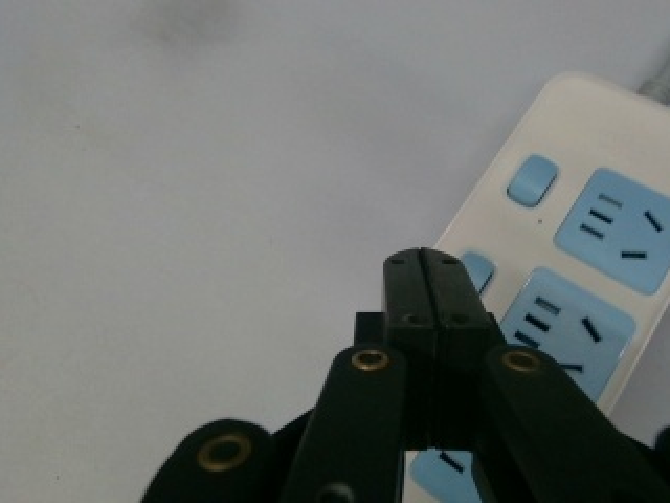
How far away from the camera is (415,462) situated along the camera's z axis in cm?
12.8

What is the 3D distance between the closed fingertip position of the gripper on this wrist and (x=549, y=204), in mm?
66

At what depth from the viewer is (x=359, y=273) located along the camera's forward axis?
0.18 meters

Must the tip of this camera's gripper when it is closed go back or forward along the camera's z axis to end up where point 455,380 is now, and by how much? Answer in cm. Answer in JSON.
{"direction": "back", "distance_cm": 3.3}

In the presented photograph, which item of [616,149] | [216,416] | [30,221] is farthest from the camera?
[30,221]

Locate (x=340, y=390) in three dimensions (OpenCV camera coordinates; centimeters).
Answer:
(0.1, 2.0, 6.7)

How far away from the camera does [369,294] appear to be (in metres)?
0.18

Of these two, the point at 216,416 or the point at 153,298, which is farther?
the point at 153,298

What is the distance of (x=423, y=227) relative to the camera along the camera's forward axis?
18.0 centimetres

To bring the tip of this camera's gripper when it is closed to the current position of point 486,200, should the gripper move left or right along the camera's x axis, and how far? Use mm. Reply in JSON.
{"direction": "right", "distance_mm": 33}

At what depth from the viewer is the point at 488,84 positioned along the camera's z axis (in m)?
0.20

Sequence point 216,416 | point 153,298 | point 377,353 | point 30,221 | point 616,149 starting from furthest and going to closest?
point 30,221 → point 153,298 → point 216,416 → point 616,149 → point 377,353

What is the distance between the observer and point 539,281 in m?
0.14

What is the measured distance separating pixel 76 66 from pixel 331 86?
14.5 cm

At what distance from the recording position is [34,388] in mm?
197

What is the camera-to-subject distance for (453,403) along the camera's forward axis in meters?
0.08

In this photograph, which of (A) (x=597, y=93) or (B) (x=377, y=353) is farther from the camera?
(A) (x=597, y=93)

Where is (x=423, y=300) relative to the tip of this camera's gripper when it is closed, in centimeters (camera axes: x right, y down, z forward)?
(-0.1, 0.3, -2.5)

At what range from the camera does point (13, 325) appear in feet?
0.69

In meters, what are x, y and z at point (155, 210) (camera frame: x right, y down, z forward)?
(-0.080, -0.018, 0.212)

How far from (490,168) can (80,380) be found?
18.1cm

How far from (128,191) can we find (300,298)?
101 mm

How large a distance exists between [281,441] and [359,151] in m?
0.15

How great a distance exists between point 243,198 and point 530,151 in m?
0.12

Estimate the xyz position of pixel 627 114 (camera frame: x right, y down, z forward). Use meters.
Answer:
(0.101, -0.047, 0.148)

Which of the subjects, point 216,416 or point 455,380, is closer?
point 455,380

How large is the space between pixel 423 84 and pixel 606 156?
8.8 centimetres
